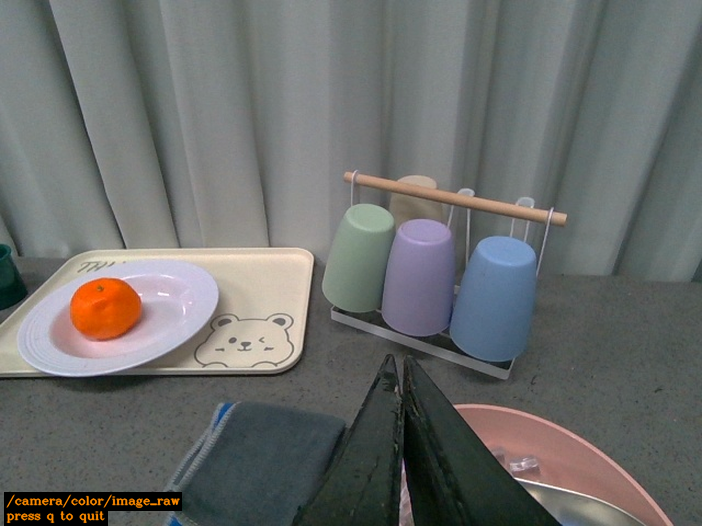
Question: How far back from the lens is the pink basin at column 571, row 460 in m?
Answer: 0.296m

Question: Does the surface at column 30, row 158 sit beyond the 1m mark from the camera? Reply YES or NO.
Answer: NO

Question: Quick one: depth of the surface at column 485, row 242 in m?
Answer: 0.412m

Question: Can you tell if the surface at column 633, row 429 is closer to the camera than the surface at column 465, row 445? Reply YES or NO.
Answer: NO

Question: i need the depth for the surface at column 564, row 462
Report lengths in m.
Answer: 0.300m

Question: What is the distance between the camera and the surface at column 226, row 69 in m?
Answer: 0.536m

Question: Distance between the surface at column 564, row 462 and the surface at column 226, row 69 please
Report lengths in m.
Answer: 0.540m

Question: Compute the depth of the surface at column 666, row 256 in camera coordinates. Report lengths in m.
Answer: 0.649m

